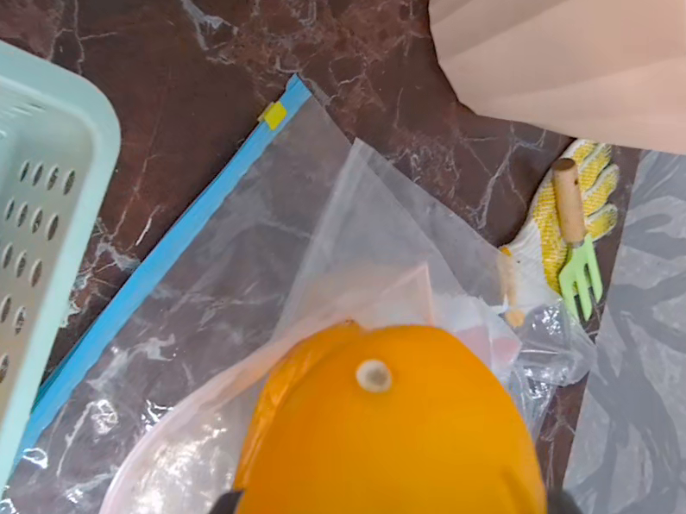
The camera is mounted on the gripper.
From the camera, how far is the spot at x=426, y=439 in m? Answer in JSON.
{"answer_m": 0.080}

Give me the depth of the spot at x=354, y=23. Give it in m. Answer in JSON.
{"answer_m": 0.354}

Which one is closer up, the spot at x=271, y=24 or the spot at x=412, y=40? Answer in JSON.
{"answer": "spot at x=271, y=24"}

The spot at x=247, y=62 — depth in m? Answer in JSON.
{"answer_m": 0.312}

In the actual world, the spot at x=354, y=23 is how far from the spot at x=163, y=46 in m? Answer in JSON.
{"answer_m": 0.125}

how far is it the spot at x=271, y=24 to the spot at x=426, y=439
Give it in m. Answer in JSON.
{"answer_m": 0.282}

